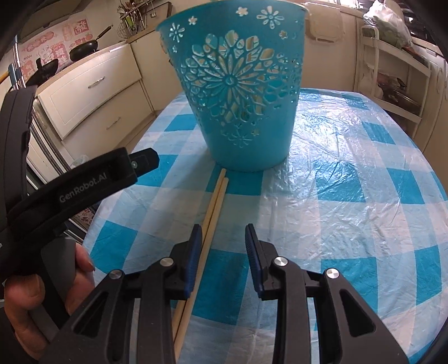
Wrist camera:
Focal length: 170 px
distance the spot at pixel (353, 237) to the checked table near (349, 196):
4.5 cm
the spot at pixel (353, 237) depth beyond the spot at pixel (196, 264):
2.3 cm
farther one between the checked table near (349, 196) and the teal basket near (238, 92):
the checked table
distance camera to the spot at pixel (110, 191):
7.2 cm
the spot at pixel (249, 56) camera range:
8.6 cm
